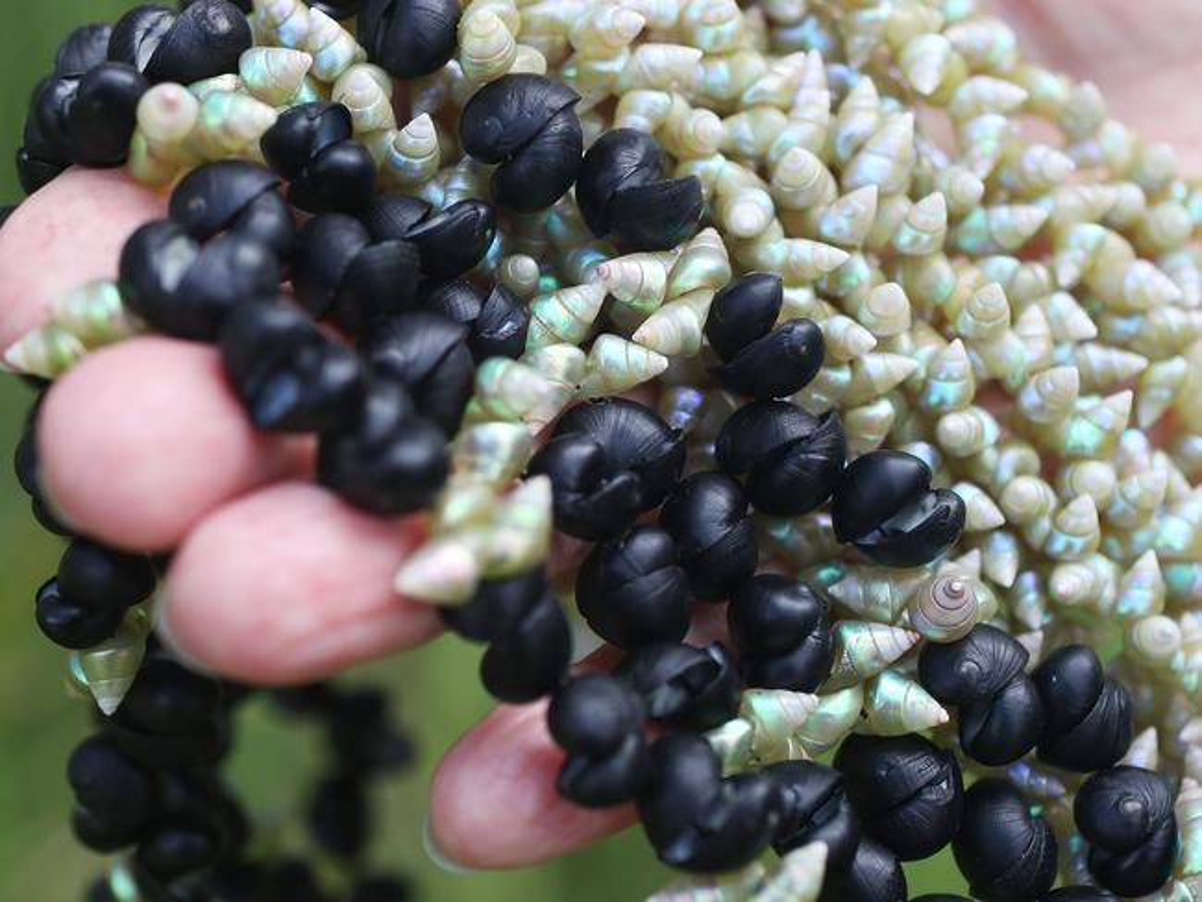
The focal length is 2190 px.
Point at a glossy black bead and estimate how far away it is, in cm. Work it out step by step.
Location: (193, 278)
Edges: (121, 278), (278, 278)
Span in the image = 278 - 121 = 157 px
True span: about 1.3 cm
Distance = focal length * true span / span in the image = 2190 * 1.3 / 157 = 18.1 cm
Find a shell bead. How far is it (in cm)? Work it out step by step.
Location: (524, 139)
Edges: (505, 76), (544, 207)
Span in the image = sqrt((544 - 505)^2 + (207 - 76)^2) = 137 px
True span: about 1.2 cm
Distance = focal length * true span / span in the image = 2190 * 1.2 / 137 = 19.2 cm
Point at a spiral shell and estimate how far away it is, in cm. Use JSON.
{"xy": [945, 607], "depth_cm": 19.6}
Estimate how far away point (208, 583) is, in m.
0.168
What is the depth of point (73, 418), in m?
0.169
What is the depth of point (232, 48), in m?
0.200
